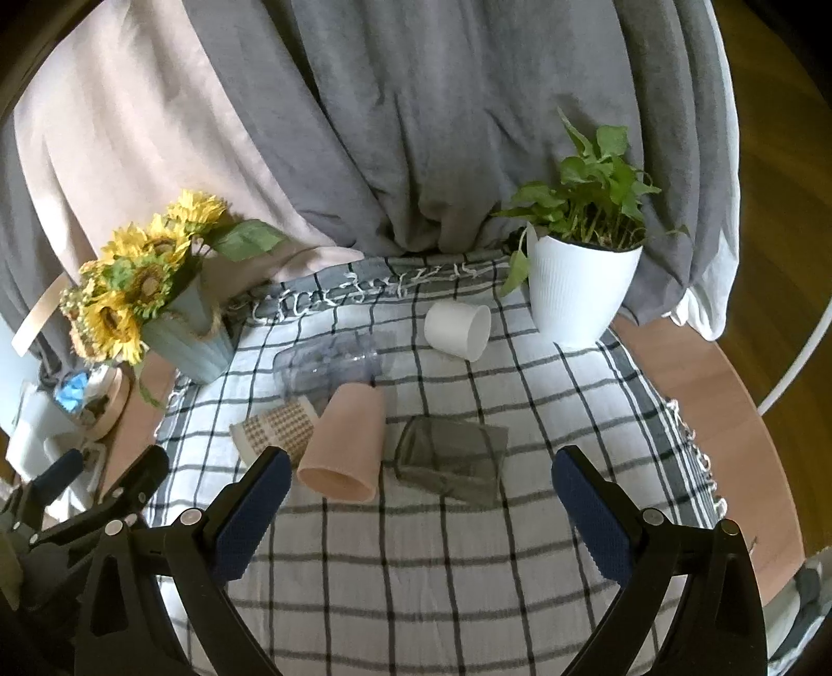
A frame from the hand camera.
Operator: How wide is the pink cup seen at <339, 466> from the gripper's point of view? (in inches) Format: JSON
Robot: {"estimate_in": 2.6}
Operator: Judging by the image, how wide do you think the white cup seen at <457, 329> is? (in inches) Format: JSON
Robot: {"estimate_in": 3.2}
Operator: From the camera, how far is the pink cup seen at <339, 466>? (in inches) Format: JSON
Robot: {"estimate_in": 9.7}
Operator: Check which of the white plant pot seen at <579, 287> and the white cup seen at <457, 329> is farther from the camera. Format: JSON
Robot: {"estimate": "white cup"}
